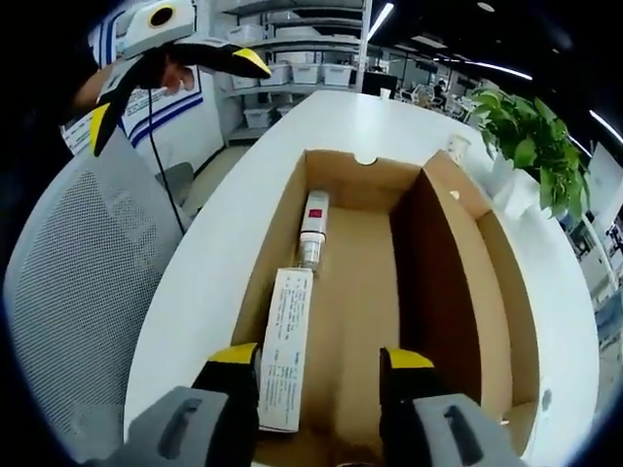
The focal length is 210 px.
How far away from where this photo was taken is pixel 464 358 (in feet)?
0.34

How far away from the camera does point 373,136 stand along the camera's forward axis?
50.0cm

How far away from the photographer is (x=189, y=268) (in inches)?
8.68

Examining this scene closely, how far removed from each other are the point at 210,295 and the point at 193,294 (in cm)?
2.4

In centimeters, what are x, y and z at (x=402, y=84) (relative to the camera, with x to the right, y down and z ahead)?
(213.3, -440.0, 370.3)

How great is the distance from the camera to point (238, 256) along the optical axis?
0.24 m

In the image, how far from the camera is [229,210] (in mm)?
284

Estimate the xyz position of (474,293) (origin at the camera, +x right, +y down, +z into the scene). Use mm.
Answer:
(114, 31, 119)

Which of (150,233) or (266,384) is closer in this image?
(266,384)

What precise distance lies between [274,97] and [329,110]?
2.24 meters

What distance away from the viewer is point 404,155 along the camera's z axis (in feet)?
1.44

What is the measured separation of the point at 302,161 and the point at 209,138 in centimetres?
215.5

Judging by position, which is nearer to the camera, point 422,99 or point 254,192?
point 254,192

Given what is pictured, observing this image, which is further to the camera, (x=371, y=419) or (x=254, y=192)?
(x=254, y=192)

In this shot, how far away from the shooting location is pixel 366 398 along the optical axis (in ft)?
0.48

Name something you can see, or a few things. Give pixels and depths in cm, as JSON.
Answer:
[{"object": "open brown cardboard shoe box", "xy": [443, 282], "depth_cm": 15.5}]

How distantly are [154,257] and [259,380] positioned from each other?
0.24 meters

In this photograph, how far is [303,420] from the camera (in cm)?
13.3
